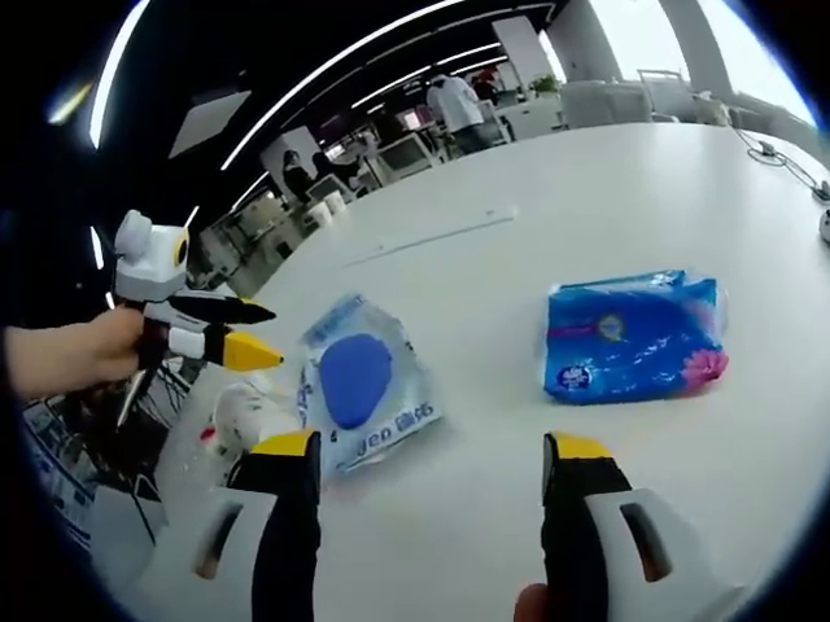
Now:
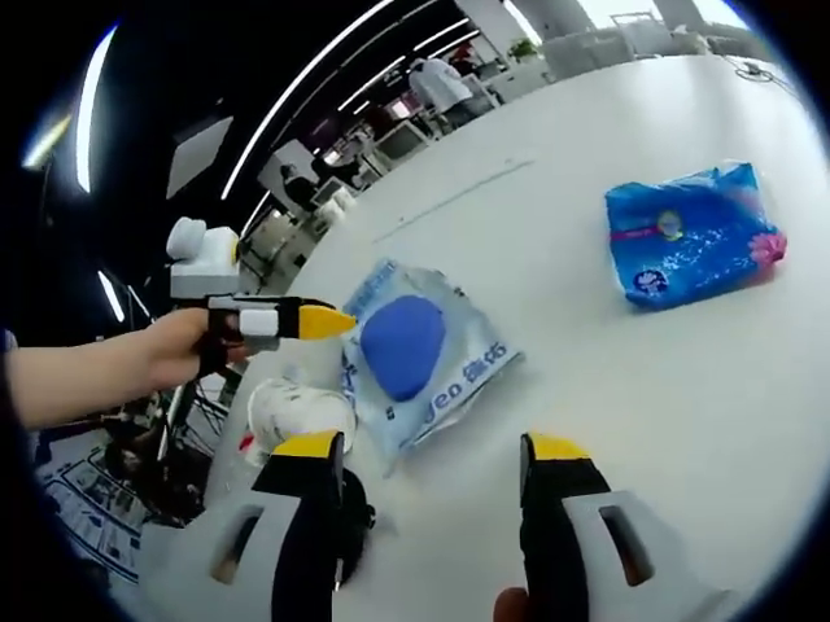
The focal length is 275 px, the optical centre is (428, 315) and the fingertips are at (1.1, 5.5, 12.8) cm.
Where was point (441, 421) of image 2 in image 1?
[370, 457]
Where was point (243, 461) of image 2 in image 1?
[204, 450]
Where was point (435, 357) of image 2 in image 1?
[377, 398]
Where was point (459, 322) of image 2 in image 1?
[402, 373]
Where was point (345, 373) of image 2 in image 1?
[302, 391]
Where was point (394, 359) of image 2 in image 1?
[344, 390]
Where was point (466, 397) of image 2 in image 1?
[391, 442]
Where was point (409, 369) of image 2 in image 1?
[354, 403]
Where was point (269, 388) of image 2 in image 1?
[235, 391]
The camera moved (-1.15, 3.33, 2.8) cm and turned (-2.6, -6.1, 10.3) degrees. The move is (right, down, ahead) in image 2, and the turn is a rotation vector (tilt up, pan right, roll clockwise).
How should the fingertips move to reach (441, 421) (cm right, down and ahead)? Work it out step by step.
Same point in image 1: (370, 457)
Lens distortion: too large to triangulate
Depth ≈ 14.0 cm
Right of the camera ≈ 0.7 cm
Down from the camera ≈ 5.7 cm
Offset = (right, down, depth) - fingertips = (0.7, 5.7, 14.0) - (1.1, 5.5, 12.8) = (-0.4, 0.2, 1.2) cm
If I closed now, would that point be between the fingertips? maybe
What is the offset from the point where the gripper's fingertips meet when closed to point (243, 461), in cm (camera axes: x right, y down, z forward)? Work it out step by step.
Same point in image 1: (204, 450)
Lens distortion: too large to triangulate
Depth ≈ 19.3 cm
Right of the camera ≈ -18.1 cm
Down from the camera ≈ 14.3 cm
Offset = (right, down, depth) - fingertips = (-18.1, 14.3, 19.3) - (1.1, 5.5, 12.8) = (-19.2, 8.8, 6.5) cm
If I closed now, would that point be between the fingertips? no
